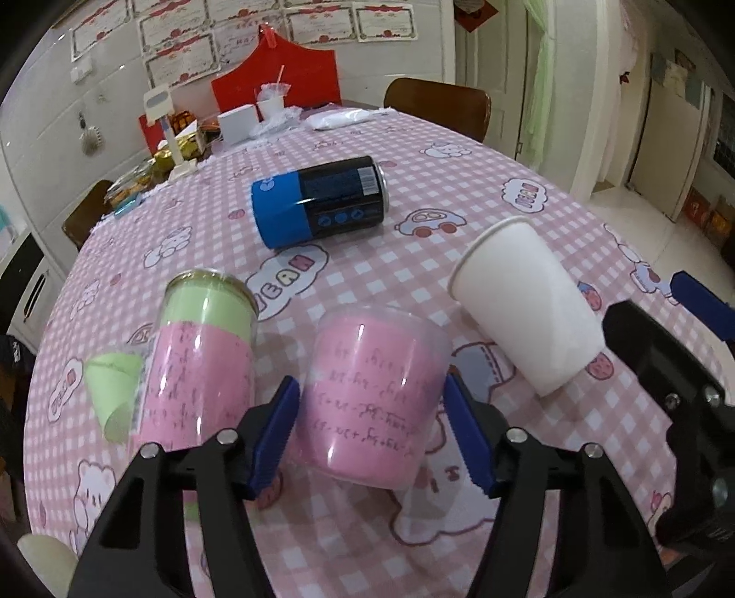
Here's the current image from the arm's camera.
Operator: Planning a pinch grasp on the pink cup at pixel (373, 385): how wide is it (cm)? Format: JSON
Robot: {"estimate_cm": 5.6}
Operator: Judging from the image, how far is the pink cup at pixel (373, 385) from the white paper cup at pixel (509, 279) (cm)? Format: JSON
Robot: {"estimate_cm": 8.8}
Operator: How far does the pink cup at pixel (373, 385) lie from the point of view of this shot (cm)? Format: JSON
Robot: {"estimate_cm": 10.4}
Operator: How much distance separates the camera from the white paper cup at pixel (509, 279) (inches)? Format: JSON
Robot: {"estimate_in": 5.2}
